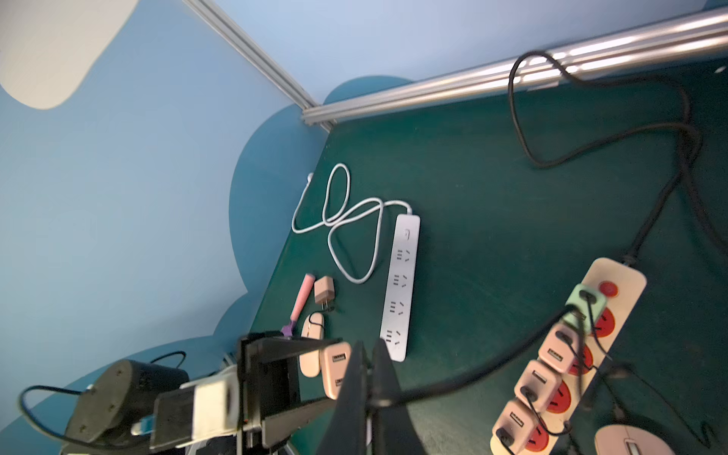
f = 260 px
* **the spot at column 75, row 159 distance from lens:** 49.8 centimeters.
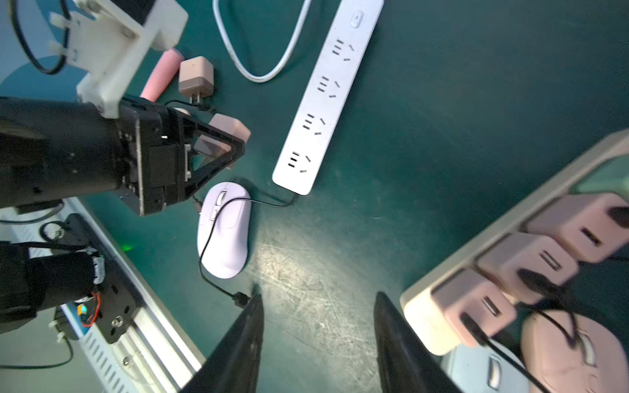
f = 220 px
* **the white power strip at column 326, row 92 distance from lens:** 24.7 centimeters.
